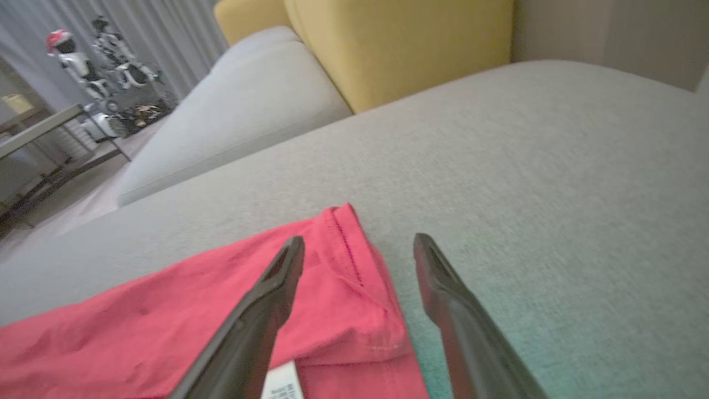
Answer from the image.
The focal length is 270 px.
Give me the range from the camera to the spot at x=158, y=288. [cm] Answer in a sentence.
In camera coordinates, the spot at x=158, y=288 has a depth of 18.5 centimeters.
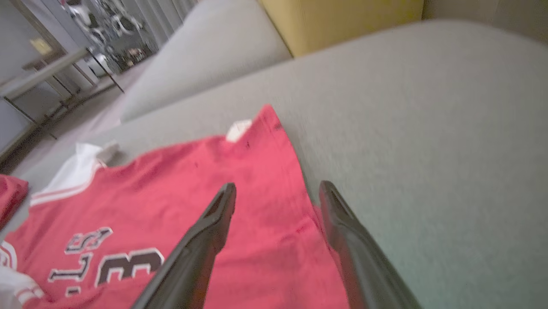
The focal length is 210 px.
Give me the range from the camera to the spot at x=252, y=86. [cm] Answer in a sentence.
In camera coordinates, the spot at x=252, y=86 has a depth of 34.6 centimeters.
